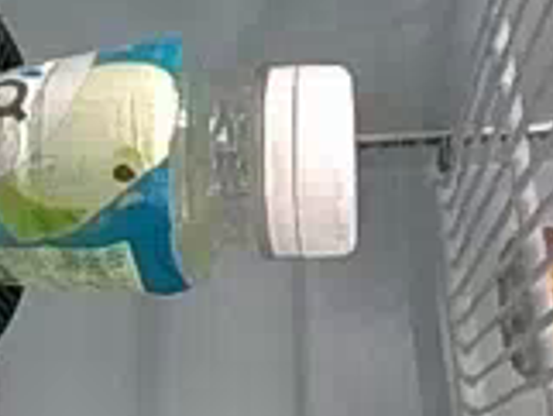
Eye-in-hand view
Q1. I'd like the distance from the camera to the surface at <424, 386>. In centimetres, please. Number only.
A1. 45.2

Q2. So how far is the bottle at <97, 159> from the surface at <403, 204> (centimetres)? Number only.
A2. 36.1

Q3. the depth at the surface at <5, 256> (centimetres)? Number only.
A3. 15.3

Q4. How far off is the bottle at <97, 159> from whoever took this picture (centimetres)? Number only.
A4. 14.2

Q5. How far is the surface at <403, 204> beyond the surface at <200, 94> as seen from the camera (centimetres)? Number only.
A5. 33.2

Q6. The surface at <400, 122> to the surface at <5, 256>, how far (centimetres)? Number only.
A6. 31.7

Q7. What's the 3D distance the surface at <207, 407> to the surface at <91, 383> (centimetres)? Number only.
A7. 7.4

Q8. So how far is the surface at <424, 386> from the surface at <200, 94> (centimetres)? Number only.
A8. 34.1

